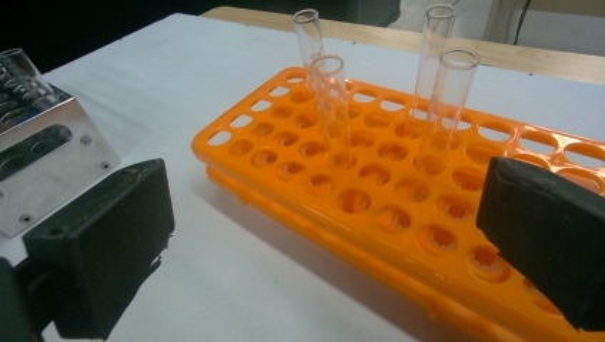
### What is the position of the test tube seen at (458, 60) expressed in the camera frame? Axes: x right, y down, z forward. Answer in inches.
[2.6, -1.8, 5.0]

